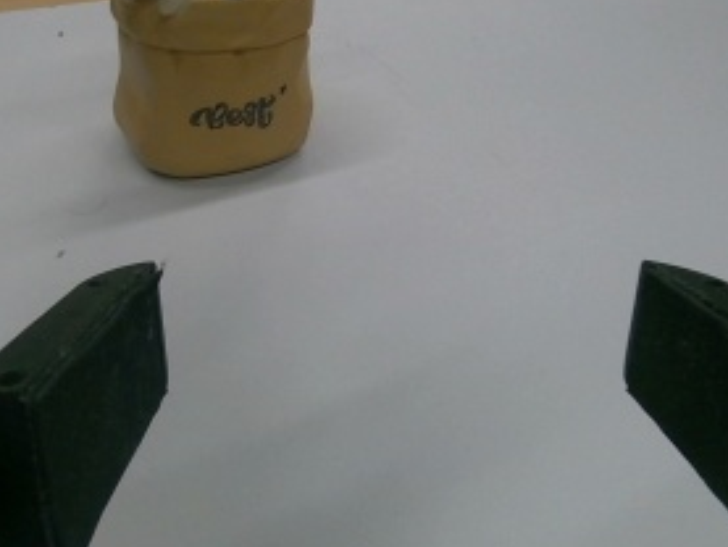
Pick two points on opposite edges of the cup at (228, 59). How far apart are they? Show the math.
Real span ≈ 7.1 cm
Endpoints: (119, 59), (306, 59)
Span in pixels = 306 - 119 = 187 px
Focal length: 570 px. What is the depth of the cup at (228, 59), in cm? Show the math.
Depth = focal length × real span / span in pixels = 570 × 7.1 / 187 = 21.6 cm
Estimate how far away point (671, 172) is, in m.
0.280
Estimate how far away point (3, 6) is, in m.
0.377
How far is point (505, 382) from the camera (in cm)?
19.1
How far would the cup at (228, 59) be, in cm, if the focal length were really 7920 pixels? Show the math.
Depth = focal length × real span / span in pixels = 7920 × 7.1 / 187 = 300.7 cm
